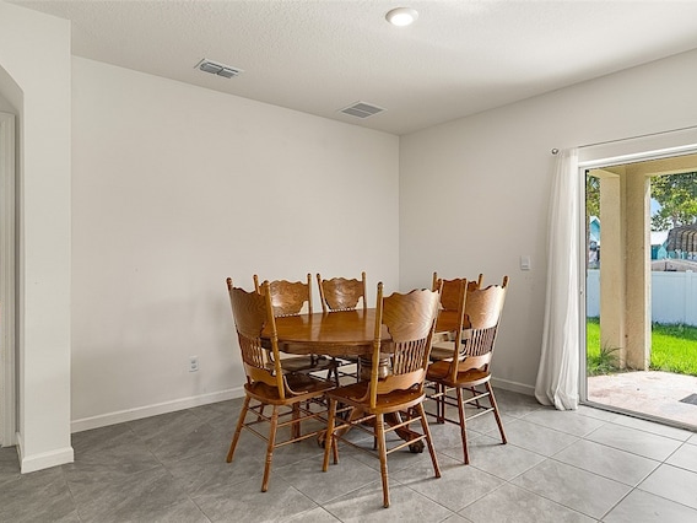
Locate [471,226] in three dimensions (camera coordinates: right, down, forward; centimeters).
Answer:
(127, -36, 450)

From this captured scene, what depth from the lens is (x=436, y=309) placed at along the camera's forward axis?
2.34m

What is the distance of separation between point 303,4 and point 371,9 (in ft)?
1.31

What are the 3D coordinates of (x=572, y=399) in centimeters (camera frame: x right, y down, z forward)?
(183, 113, 355)

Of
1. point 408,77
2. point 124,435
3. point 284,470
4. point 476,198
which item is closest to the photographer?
point 284,470

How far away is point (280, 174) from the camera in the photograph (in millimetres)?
4250

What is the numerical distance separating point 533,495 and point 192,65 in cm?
362

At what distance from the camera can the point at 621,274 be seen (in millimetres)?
3623

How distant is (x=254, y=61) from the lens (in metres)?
3.29

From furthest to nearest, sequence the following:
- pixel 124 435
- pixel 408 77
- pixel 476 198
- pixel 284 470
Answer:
1. pixel 476 198
2. pixel 408 77
3. pixel 124 435
4. pixel 284 470

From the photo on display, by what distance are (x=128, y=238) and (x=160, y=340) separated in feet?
2.78

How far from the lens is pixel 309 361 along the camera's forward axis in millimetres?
3234

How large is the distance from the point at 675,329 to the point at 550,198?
139cm

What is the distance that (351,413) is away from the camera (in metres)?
2.97

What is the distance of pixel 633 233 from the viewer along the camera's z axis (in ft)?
11.6

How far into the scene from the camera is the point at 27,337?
2.52 meters

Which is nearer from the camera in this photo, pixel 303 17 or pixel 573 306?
pixel 303 17

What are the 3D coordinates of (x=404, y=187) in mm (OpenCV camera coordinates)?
(672, -894, 5246)

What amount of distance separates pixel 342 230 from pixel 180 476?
9.59 ft

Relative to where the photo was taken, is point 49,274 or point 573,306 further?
point 573,306

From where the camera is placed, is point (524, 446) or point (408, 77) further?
point (408, 77)

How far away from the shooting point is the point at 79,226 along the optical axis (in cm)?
317

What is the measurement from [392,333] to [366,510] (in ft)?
2.79
